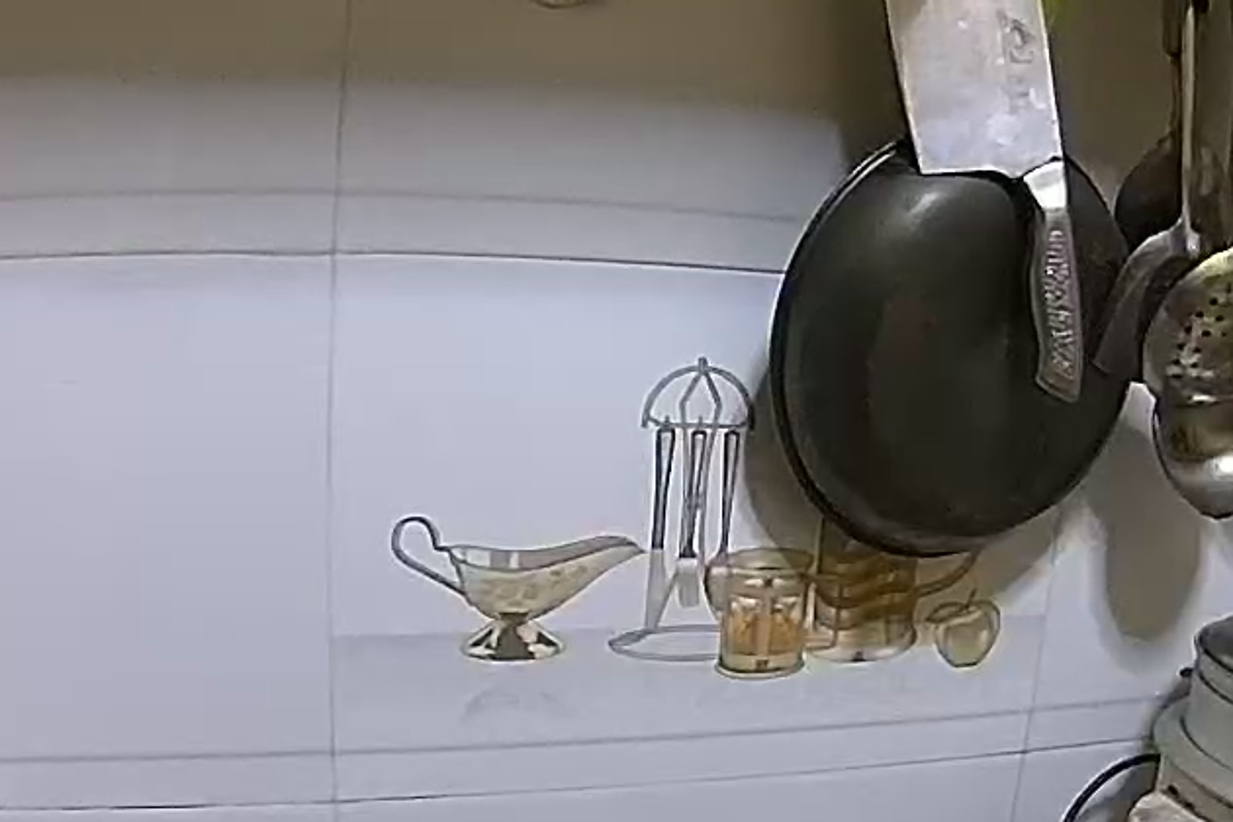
[request] If we moved the pan at (918, 427) instead of the camera, which way sideways would it need to go to be horizontally centred in the photo?
[reply] left
[request] Would you say the pan at (918, 427) is narrower than 30 cm? Yes or no?
[reply] yes
